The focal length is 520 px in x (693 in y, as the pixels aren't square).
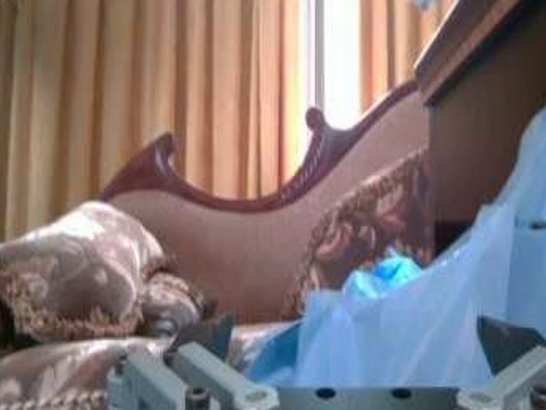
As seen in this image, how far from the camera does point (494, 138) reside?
17.71 inches

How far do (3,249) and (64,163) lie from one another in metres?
1.692

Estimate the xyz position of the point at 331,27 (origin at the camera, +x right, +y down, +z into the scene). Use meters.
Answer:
(0.314, -0.705, 2.672)

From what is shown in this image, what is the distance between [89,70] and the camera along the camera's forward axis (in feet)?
9.110

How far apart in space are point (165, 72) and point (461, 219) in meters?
2.377

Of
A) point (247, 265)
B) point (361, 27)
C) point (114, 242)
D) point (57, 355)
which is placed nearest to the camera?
point (57, 355)

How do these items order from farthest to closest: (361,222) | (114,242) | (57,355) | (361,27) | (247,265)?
(361,27), (247,265), (361,222), (114,242), (57,355)

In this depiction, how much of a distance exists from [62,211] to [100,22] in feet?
2.492

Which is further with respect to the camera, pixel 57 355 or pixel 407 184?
pixel 407 184

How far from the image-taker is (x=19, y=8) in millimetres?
2767

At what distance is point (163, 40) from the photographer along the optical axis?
273.5 centimetres

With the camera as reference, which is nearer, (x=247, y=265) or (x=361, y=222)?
(x=361, y=222)

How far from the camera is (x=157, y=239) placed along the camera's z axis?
1.895 meters

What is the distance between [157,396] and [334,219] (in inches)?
59.56

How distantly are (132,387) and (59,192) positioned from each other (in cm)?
285.0

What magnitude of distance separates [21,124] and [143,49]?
69.5cm

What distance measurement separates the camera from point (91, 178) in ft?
9.175

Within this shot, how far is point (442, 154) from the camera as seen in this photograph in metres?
0.627

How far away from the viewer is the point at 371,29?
2579mm

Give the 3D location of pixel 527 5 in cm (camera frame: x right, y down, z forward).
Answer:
(19.0, -11.1, 35.9)

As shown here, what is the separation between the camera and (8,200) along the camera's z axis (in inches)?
110.72

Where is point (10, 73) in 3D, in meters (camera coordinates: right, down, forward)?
(-1.358, -0.518, 2.788)

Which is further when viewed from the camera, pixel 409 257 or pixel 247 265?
pixel 247 265
